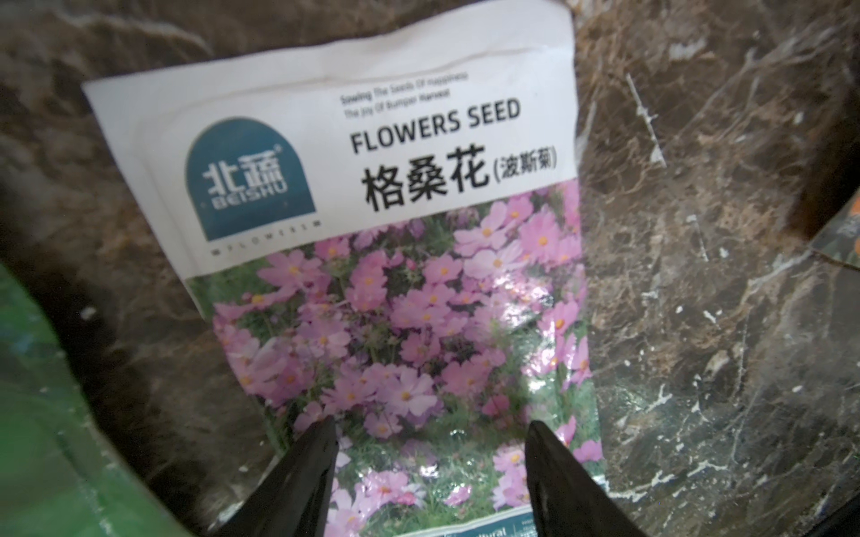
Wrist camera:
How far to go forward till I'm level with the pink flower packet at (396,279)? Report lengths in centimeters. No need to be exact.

1 centimetre.

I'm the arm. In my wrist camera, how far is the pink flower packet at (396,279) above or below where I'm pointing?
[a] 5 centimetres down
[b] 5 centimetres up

b

